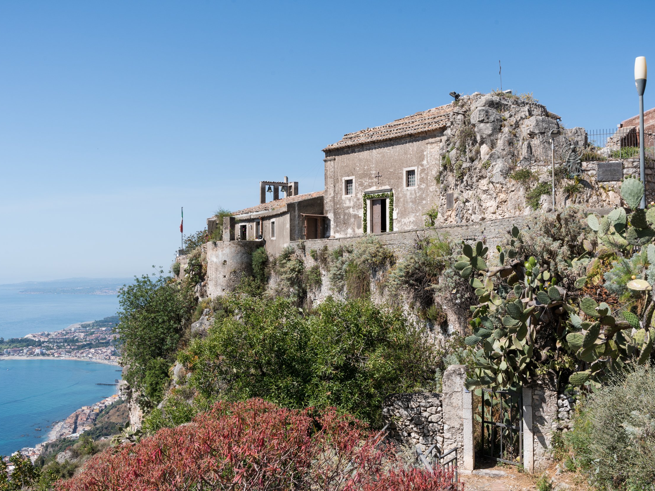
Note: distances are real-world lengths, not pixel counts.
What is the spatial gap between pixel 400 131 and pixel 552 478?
1734 centimetres

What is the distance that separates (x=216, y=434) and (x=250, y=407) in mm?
1991

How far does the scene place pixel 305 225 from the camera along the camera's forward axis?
83.1 ft

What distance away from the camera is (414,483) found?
18.4 ft

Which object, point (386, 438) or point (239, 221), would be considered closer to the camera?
point (386, 438)

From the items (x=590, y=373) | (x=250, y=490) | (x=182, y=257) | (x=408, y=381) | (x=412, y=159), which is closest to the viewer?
(x=250, y=490)

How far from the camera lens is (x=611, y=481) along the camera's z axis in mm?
6986

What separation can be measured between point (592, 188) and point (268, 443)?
13.5 meters

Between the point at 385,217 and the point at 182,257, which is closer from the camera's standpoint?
the point at 385,217

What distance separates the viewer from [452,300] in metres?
13.8

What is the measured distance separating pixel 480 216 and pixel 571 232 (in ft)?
25.6

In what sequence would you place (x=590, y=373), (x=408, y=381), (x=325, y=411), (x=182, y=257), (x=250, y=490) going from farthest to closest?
(x=182, y=257) > (x=408, y=381) > (x=325, y=411) > (x=590, y=373) > (x=250, y=490)

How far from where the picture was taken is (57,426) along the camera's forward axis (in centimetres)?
6169

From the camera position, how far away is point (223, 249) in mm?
26050

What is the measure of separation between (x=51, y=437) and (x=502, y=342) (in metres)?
62.2

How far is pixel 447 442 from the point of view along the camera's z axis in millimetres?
10036

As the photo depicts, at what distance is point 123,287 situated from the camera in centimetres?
3142

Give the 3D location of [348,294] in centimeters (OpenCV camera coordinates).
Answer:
(77, 178, 1799)

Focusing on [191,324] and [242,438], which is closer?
[242,438]

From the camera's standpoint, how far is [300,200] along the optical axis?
25486 mm

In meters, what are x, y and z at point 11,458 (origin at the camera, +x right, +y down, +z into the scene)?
(-7.56, 5.11, 11.78)

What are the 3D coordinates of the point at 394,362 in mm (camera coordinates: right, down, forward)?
(1668, 2904, 12301)

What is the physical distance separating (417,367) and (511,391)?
3.64 meters
